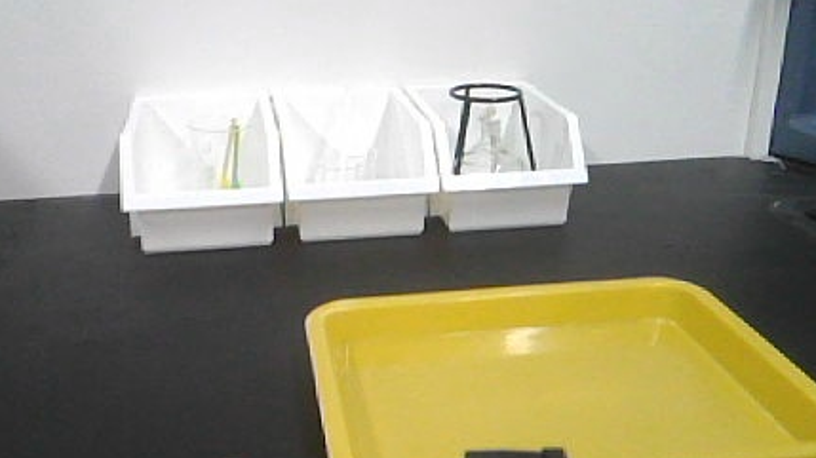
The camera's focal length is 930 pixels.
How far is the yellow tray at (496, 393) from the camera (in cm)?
65.5
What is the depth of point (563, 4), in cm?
116.1
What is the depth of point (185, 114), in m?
1.12
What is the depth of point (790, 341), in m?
0.78
